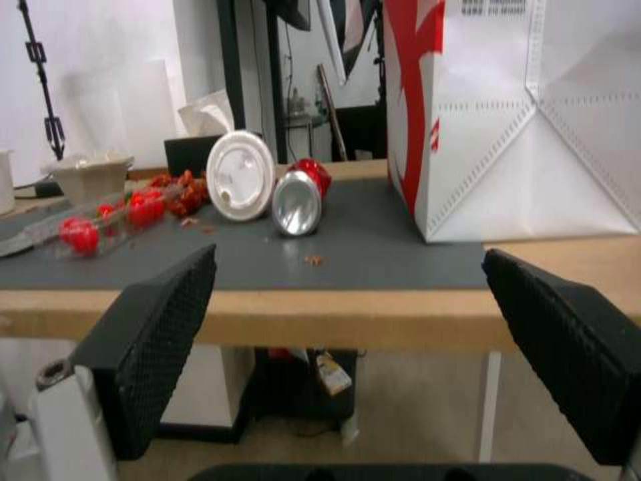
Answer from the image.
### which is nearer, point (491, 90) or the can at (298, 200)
Looks like point (491, 90).

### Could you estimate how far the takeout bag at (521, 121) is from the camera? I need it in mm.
285mm or so.

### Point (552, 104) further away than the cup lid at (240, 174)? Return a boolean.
False

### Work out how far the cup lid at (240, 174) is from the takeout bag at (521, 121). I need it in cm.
Just about 31.4cm.

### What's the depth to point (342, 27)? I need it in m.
Approximately 1.307m.

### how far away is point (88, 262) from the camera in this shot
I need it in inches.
It's roughly 14.2in from the lens.

